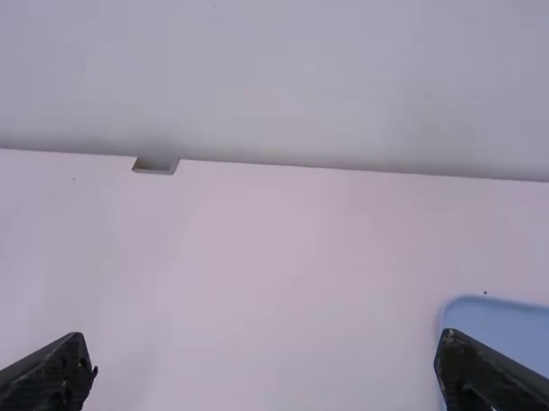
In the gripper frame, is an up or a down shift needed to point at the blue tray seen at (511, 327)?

down

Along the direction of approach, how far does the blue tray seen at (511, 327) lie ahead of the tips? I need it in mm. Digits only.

187

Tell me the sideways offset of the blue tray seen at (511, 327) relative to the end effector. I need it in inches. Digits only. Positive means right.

9.3

